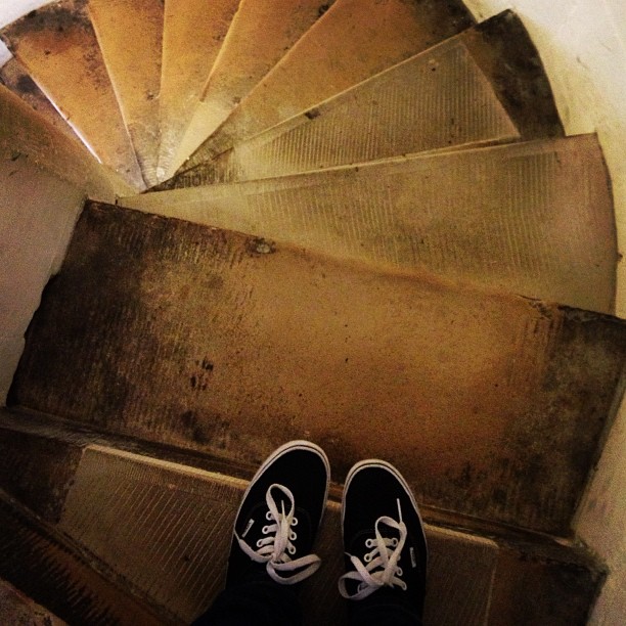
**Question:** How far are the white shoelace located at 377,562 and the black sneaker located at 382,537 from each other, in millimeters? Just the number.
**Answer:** 34

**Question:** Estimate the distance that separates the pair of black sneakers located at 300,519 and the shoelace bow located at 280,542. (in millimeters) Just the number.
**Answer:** 40

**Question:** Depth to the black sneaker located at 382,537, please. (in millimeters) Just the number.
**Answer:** 990

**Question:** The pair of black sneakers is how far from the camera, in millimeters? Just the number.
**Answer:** 996

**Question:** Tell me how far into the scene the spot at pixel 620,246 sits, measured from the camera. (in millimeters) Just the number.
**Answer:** 1065

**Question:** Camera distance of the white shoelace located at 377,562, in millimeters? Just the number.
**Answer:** 966

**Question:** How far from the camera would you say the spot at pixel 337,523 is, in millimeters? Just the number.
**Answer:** 1018

